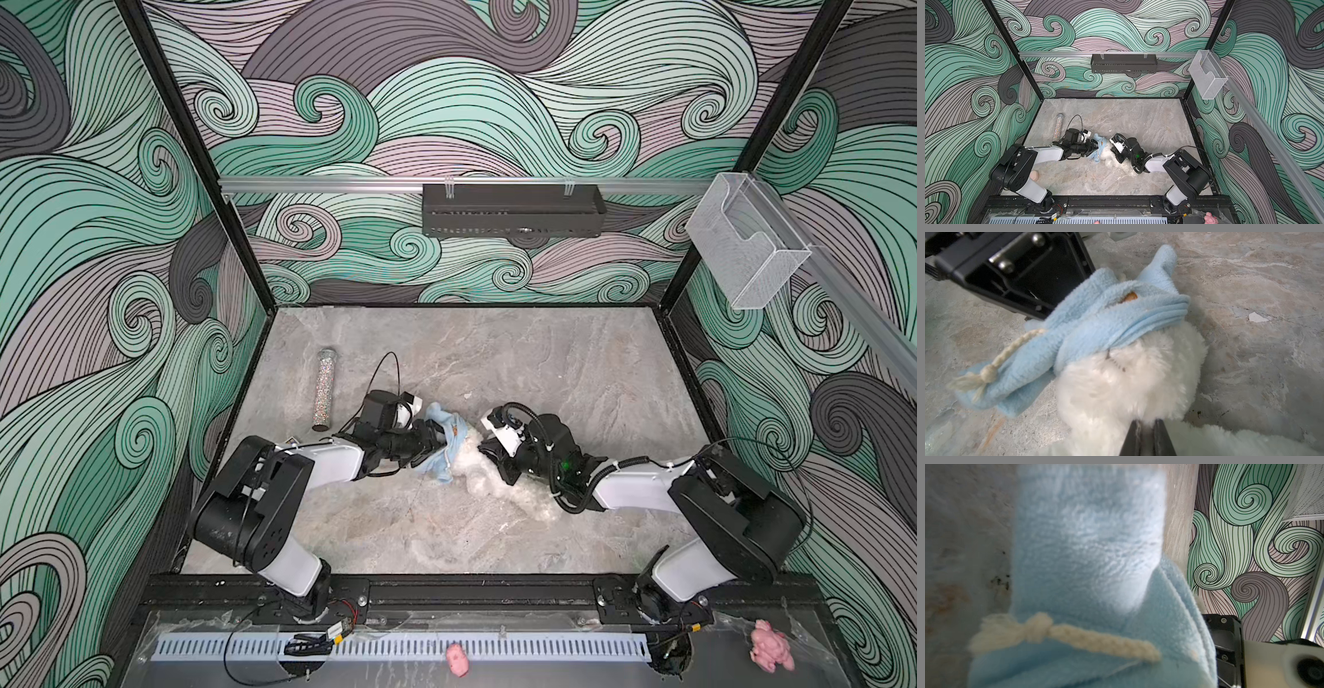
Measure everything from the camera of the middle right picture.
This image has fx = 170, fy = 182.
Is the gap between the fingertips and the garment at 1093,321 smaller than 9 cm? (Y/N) Y
